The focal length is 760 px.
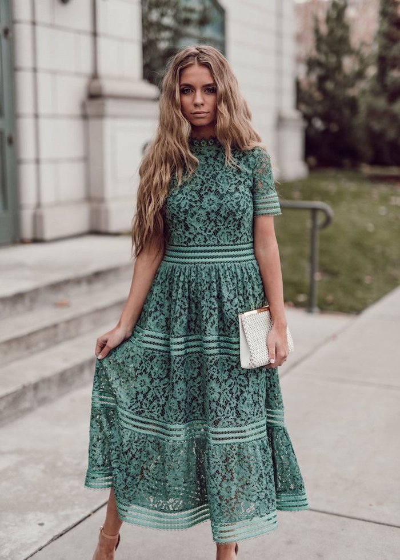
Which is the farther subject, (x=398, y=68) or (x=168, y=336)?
(x=398, y=68)

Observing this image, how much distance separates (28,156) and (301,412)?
13.4ft

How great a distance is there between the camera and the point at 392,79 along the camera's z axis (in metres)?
16.5

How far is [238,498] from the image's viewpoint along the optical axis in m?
2.51

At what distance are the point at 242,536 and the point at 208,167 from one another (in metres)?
1.23

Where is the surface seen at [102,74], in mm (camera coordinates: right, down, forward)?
(-1031, -2167, 7945)

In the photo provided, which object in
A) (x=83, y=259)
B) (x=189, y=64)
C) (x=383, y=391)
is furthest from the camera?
(x=83, y=259)

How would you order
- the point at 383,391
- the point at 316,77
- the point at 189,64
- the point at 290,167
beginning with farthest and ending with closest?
the point at 316,77, the point at 290,167, the point at 383,391, the point at 189,64

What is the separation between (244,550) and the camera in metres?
3.05

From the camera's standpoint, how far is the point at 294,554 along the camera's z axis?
3.00 meters

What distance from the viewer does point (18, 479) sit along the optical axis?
143 inches

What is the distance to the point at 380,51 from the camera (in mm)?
16828

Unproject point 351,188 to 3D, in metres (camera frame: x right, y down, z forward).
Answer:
(2.77, -1.67, 13.84)

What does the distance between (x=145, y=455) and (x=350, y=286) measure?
19.3ft

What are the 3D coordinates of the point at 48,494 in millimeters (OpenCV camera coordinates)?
(-698, 991, 3488)

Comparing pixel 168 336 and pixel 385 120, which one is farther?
pixel 385 120

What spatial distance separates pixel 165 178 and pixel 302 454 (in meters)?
2.01

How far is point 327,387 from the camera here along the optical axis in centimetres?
502

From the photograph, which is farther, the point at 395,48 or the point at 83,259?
the point at 395,48

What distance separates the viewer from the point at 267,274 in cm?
256

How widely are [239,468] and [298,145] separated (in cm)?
1388

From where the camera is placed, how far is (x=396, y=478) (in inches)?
144

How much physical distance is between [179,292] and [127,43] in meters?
6.38
